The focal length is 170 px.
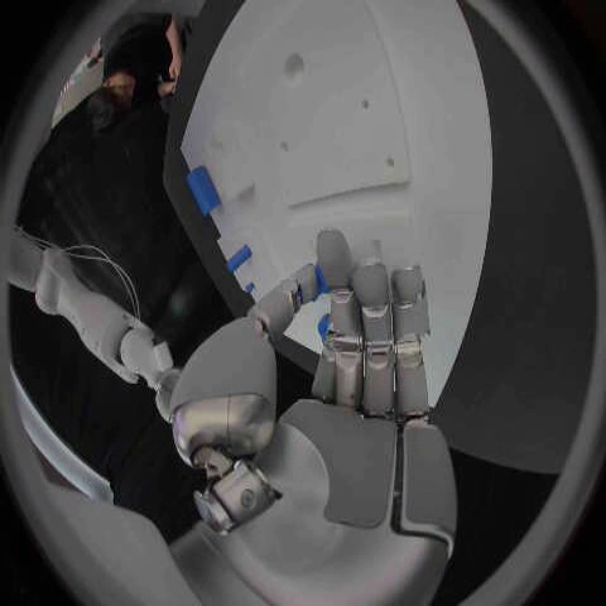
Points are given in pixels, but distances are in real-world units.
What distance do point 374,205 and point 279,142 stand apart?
86 millimetres

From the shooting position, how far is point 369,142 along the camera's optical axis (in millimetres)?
82

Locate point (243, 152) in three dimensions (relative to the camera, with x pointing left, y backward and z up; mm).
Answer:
(64, -147, 126)

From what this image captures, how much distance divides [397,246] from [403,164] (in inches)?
1.84

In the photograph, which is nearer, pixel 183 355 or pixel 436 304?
pixel 436 304

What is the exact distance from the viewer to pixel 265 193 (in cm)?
16.7

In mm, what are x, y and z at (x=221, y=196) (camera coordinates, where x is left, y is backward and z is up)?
(124, -222, 127)

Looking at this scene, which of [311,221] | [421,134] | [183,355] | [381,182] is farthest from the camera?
[183,355]

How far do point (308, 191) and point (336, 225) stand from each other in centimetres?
3.2

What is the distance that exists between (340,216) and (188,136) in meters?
0.262

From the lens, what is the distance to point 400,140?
0.071 m

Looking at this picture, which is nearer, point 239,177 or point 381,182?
point 381,182

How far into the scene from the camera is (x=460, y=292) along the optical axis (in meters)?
0.098

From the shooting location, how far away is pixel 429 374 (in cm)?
16.1

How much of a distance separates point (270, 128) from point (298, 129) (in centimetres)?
3.1

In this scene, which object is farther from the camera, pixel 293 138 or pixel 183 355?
pixel 183 355

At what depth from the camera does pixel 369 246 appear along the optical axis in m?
0.126

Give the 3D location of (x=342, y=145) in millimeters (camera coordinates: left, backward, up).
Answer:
(-24, -93, 81)

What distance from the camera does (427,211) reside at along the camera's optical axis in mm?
88

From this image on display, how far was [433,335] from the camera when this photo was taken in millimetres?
135

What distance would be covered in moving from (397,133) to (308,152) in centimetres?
6.4

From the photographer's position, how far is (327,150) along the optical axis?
0.331 feet

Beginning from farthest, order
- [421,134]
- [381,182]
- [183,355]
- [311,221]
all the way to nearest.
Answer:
[183,355], [311,221], [381,182], [421,134]
